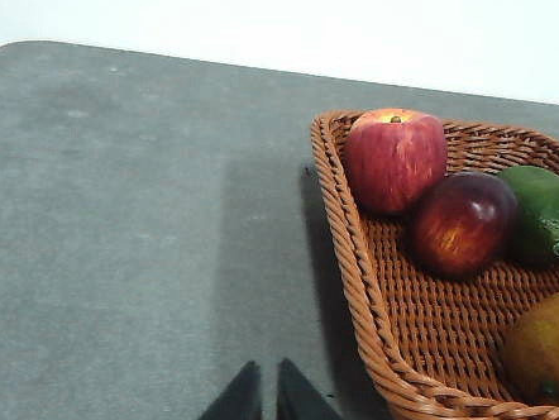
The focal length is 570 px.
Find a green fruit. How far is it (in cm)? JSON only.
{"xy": [552, 216], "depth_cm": 34.8}
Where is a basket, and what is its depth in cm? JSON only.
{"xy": [428, 333], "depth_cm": 31.2}
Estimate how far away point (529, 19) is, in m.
0.694
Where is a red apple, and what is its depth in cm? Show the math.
Pixel: (393, 156)
Edge pixels: (395, 109), (395, 213)
Apparent span = 213 − 109 = 104 px
Actual span ≈ 7.2 cm
Distance from the camera = focal length × actual span ÷ apparent span = 570 × 7.2 ÷ 104 = 39.5 cm
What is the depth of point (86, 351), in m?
0.285
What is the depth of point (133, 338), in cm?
29.6
